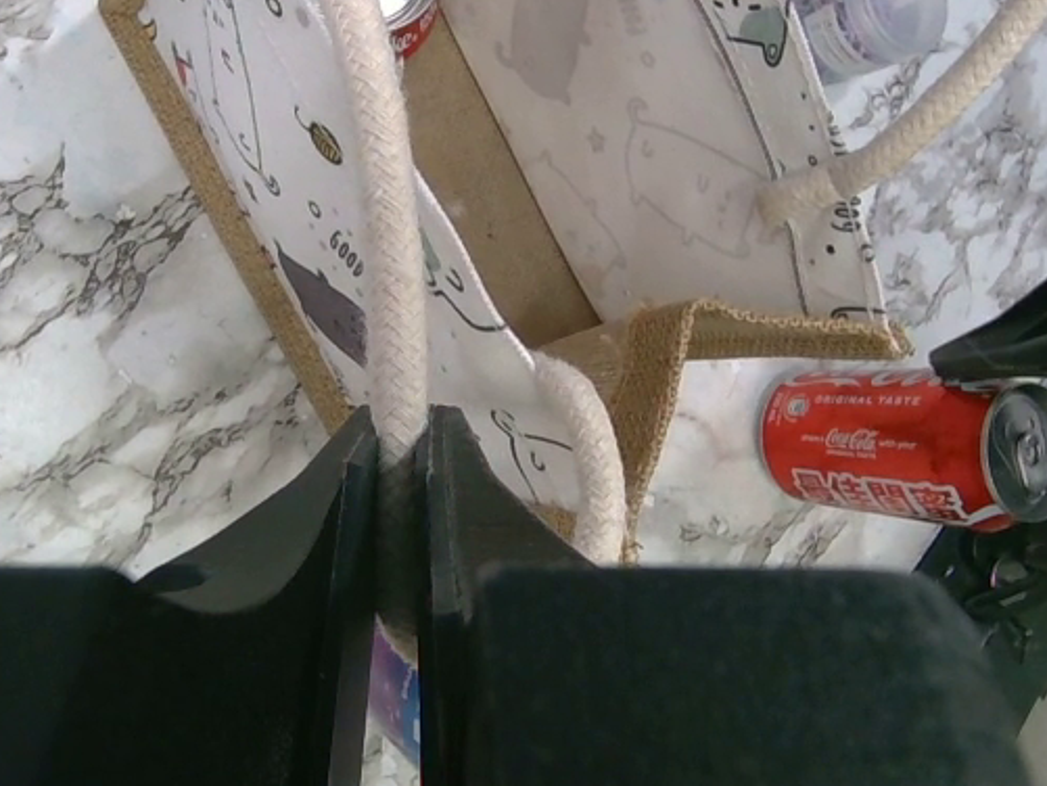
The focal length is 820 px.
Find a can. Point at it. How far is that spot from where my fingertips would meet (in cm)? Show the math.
Where the fingertips would meet: at (404, 424), depth: about 14.9 cm
Can: at (922, 446), depth: about 32.1 cm
Forward = object depth - fingertip depth = 32.1 - 14.9 = 17.2 cm
Right of the fingertips: about 19.6 cm
Down from the fingertips: about 3.0 cm
Total distance = sqrt(forward^2 + right^2 + down^2) = sqrt(17.2^2 + 19.6^2 + 3.0^2) = 26.2 cm
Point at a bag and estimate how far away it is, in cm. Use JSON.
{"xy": [258, 55], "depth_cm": 20.7}
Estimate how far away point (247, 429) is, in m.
0.310
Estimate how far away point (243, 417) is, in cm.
31.0
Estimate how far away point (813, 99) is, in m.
0.229
